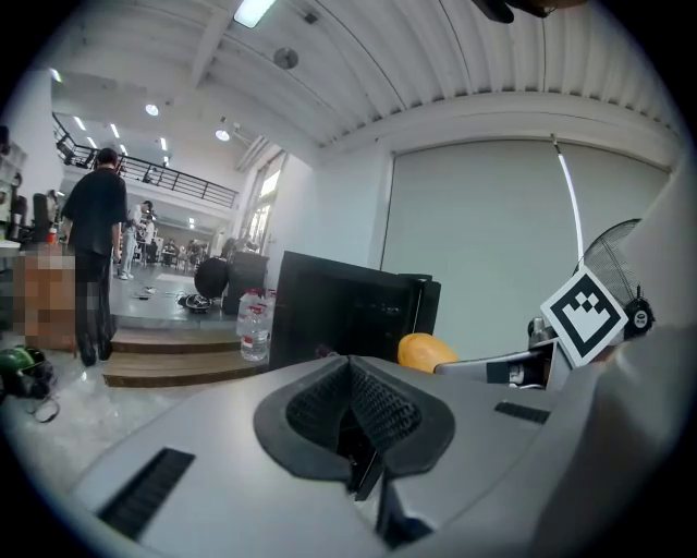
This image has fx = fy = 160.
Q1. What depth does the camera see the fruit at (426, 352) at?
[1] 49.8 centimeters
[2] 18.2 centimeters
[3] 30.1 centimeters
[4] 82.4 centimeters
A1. 2

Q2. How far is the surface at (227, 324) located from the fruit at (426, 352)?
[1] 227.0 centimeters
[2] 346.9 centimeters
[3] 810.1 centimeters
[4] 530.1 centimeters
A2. 1

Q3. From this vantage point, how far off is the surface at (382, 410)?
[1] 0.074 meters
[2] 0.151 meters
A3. 1

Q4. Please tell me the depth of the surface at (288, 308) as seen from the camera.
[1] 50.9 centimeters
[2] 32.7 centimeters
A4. 2

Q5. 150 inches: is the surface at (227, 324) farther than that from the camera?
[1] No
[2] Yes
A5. 1

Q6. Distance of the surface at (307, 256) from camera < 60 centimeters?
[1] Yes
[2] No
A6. 1

